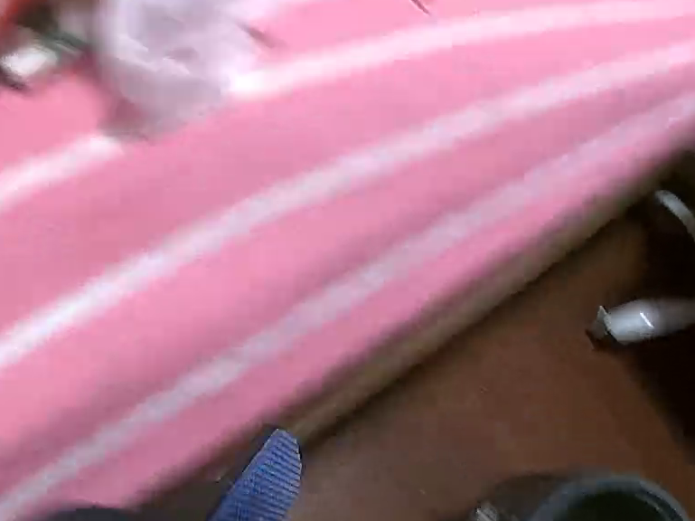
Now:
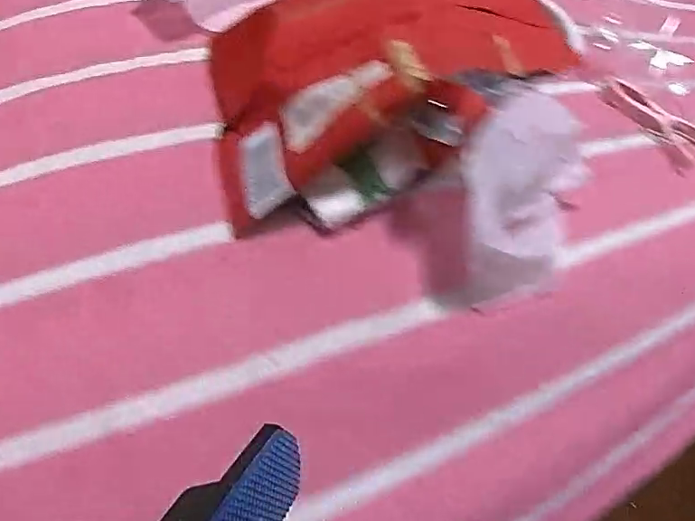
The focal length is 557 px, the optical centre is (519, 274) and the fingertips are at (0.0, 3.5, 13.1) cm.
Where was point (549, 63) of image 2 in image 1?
out of view
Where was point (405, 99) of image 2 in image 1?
out of view
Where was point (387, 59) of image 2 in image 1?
out of view
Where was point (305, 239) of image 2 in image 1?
[5, 99]
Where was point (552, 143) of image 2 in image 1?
out of view
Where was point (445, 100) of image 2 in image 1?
out of view
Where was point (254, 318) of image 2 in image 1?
out of view
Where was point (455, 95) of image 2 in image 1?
out of view
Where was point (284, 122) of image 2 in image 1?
out of view
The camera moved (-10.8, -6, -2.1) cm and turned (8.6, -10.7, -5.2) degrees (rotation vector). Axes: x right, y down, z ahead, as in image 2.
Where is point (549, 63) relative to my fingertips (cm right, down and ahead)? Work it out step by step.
Match in image 1: out of view, so can't triangulate
Depth ≈ 26.2 cm
Right of the camera ≈ 1.5 cm
Down from the camera ≈ -10.4 cm
From the fingertips = (right, down, depth) − fingertips = (1.5, -10.4, 26.2) − (0.0, 3.5, 13.1) = (1.5, -13.9, 13.1) cm
If I closed now, would that point be between the fingertips? no
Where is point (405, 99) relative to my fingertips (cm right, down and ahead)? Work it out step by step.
Match in image 1: out of view, so can't triangulate
Depth ≈ 21.7 cm
Right of the camera ≈ -4.7 cm
Down from the camera ≈ -7.1 cm
From the fingertips = (right, down, depth) − fingertips = (-4.7, -7.1, 21.7) − (0.0, 3.5, 13.1) = (-4.7, -10.6, 8.6) cm
If I closed now, would that point be between the fingertips? no
